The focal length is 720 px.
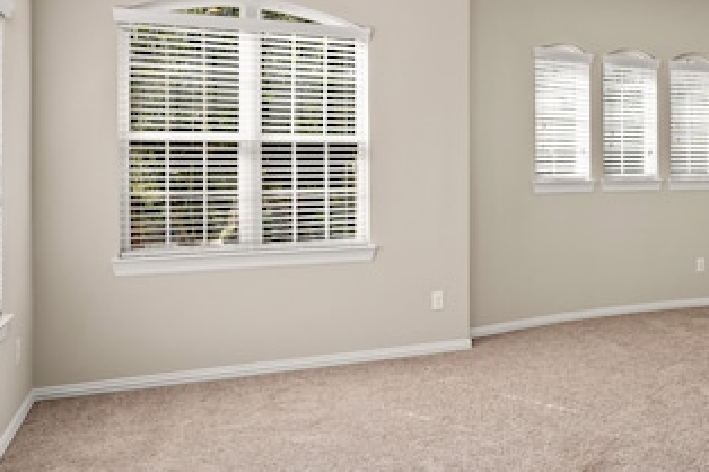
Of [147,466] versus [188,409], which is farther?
[188,409]

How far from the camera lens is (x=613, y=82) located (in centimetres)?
582

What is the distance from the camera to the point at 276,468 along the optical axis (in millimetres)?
3343

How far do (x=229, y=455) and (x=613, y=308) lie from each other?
12.0 feet

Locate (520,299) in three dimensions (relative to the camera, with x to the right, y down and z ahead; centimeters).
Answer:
(131, 50, 564)

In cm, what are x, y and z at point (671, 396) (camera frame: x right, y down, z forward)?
(177, 90, 390)

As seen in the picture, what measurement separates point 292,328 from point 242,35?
184cm

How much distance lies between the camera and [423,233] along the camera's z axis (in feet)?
16.2

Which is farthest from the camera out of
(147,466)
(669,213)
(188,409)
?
(669,213)

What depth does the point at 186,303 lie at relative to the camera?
458cm

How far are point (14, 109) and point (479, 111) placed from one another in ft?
9.90

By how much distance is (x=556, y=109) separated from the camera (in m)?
5.66

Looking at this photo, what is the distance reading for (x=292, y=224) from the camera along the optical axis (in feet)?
15.5

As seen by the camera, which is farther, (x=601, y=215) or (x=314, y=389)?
(x=601, y=215)

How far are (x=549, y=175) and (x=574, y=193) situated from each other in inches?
10.5

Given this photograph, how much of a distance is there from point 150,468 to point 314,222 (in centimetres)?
180

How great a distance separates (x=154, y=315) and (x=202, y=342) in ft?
1.03

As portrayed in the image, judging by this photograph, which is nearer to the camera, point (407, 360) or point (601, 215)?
point (407, 360)

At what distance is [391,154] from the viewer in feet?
15.8

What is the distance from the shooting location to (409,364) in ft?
15.7

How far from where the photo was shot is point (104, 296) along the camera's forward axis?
14.7ft

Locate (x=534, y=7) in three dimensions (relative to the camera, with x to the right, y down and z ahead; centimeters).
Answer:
(142, -182, 548)

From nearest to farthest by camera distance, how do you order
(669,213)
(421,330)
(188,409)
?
(188,409) < (421,330) < (669,213)
